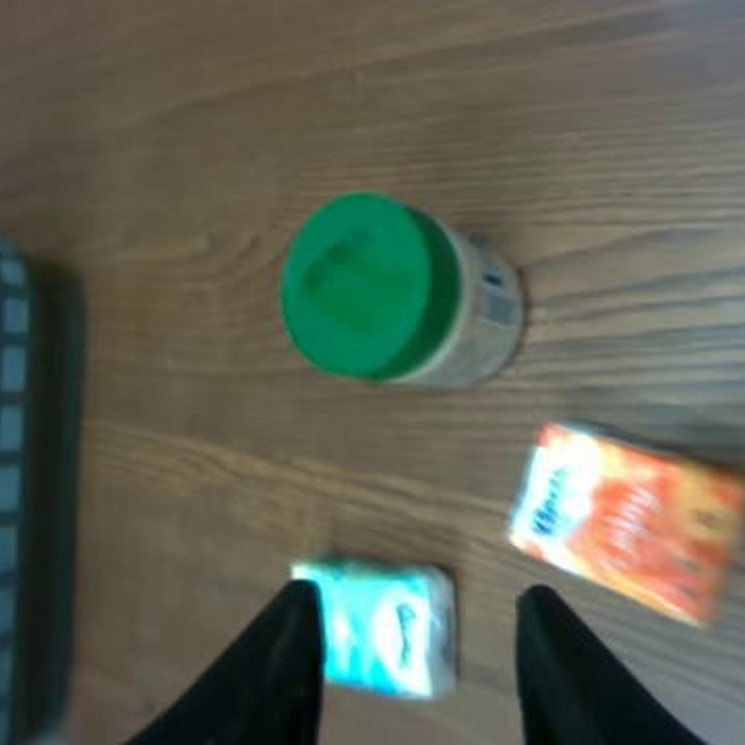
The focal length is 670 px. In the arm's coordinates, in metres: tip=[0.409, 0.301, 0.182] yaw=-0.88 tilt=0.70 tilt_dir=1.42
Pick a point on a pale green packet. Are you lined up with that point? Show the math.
Pale green packet: at (388, 603)
Going straight down, the gripper lands at: (656, 500)
Error right in the image ~ -0.112 m
Error up in the image ~ -0.050 m
Image right, in the arm's axes = (cos(yaw), sin(yaw)) = (cos(-0.88), sin(-0.88)) = (0.637, -0.771)
Image up, in the arm's axes = (-sin(yaw), cos(yaw)) = (0.771, 0.637)
Move = error right * image right + error up * image up = -0.112 * (0.637, -0.771) + (-0.050) * (0.771, 0.637) = (-0.110, 0.055) m
Goal = tip + move = (0.409, 0.301) + (-0.110, 0.055) = (0.299, 0.356) m
Length of the move = sqrt((-0.110)**2 + 0.055**2) = 0.123 m
Lined up (within 0.02 m)? 0.123 >= 0.02, so no
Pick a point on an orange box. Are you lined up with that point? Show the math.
Orange box: at (628, 518)
Going straight down, the gripper lands at: (656, 500)
Error right in the image ~ -0.010 m
Error up in the image ~ -0.006 m
Image right, in the arm's axes = (cos(yaw), sin(yaw)) = (cos(-0.88), sin(-0.88)) = (0.637, -0.771)
Image up, in the arm's axes = (-sin(yaw), cos(yaw)) = (0.771, 0.637)
Move = error right * image right + error up * image up = -0.010 * (0.637, -0.771) + (-0.006) * (0.771, 0.637) = (-0.011, 0.004) m
Goal = tip + move = (0.409, 0.301) + (-0.011, 0.004) = (0.398, 0.305) m
Length of the move = sqrt((-0.011)**2 + 0.004**2) = 0.012 m
Lined up (within 0.02 m)? 0.012 < 0.02, so yes
